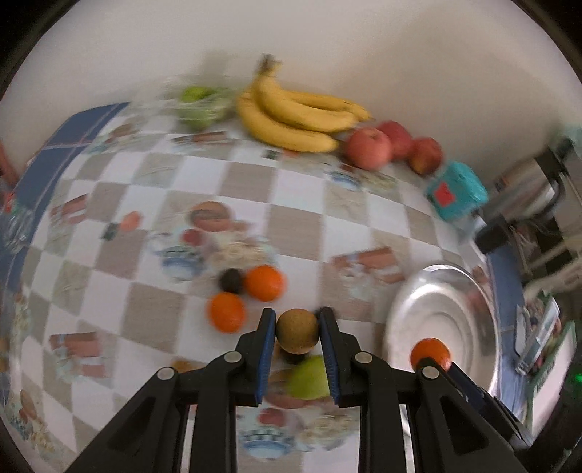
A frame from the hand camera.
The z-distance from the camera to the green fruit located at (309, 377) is 0.16 meters.
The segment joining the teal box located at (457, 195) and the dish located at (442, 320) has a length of 0.20 meters.
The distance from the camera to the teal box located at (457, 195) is 0.29 meters.
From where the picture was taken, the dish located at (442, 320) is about 0.25 meters away.
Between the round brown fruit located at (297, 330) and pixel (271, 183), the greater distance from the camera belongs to pixel (271, 183).
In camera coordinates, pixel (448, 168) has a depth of 0.29 meters.
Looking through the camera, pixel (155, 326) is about 0.18 meters away.
